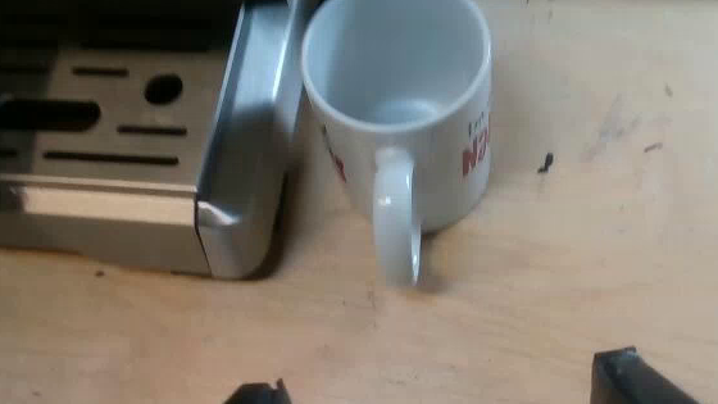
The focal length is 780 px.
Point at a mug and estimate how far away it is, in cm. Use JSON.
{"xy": [400, 55], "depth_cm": 37.9}
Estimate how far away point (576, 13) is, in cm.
44.8
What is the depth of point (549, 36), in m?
0.444
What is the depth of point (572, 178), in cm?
40.8
